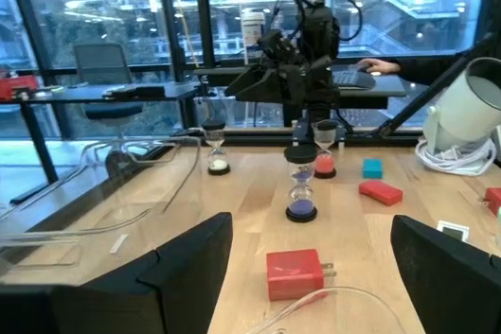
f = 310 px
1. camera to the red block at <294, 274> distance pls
Approximately 30.0 cm.
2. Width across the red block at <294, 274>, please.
Approximately 5.4 cm.
